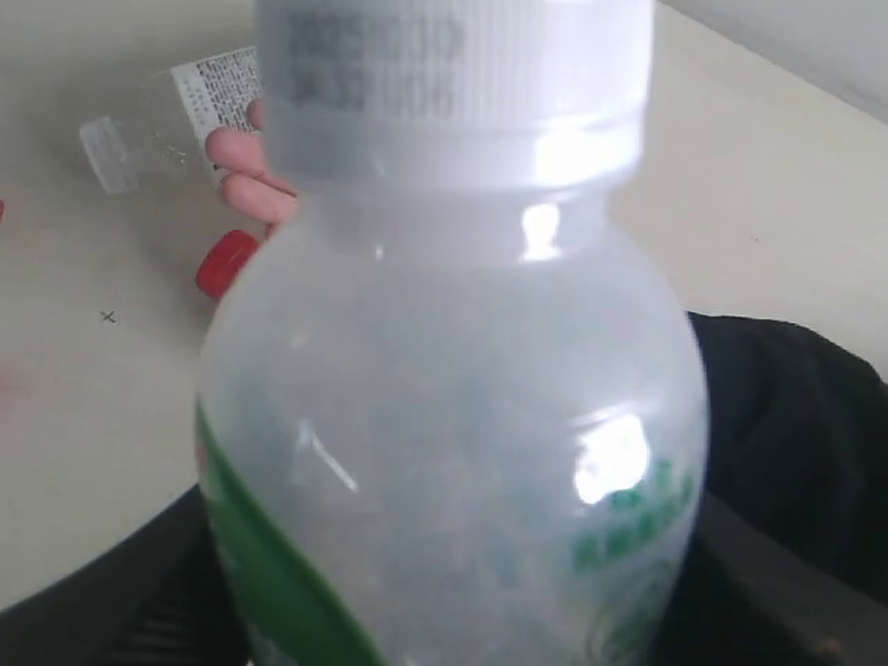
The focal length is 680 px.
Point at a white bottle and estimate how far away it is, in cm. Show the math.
Pixel: (192, 97)
Edge pixels: (88, 154), (246, 111)
Size in pixels = √((246 − 88)² + (154 − 111)²) = 164 px
Real size ≈ 8.7 cm
Distance = focal length × real size ÷ size in pixels = 680 × 8.7 ÷ 164 = 36.1 cm
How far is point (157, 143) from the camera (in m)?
0.383
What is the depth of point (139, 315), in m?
0.406
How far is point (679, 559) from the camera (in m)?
0.086
